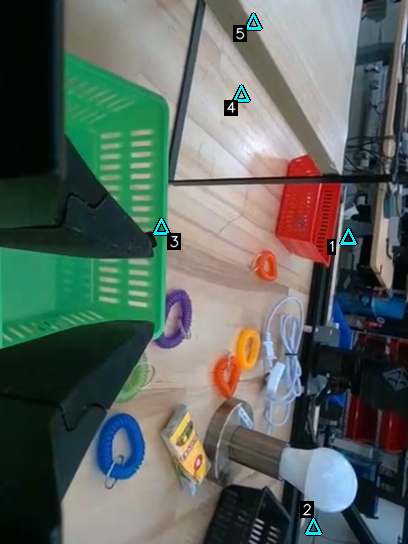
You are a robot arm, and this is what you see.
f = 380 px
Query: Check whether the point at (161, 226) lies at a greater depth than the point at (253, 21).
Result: yes
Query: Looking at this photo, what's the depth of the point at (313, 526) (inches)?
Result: approx. 135.0 inches
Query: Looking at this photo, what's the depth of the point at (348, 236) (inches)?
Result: approx. 98.5 inches
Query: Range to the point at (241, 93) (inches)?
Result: approx. 17.2 inches
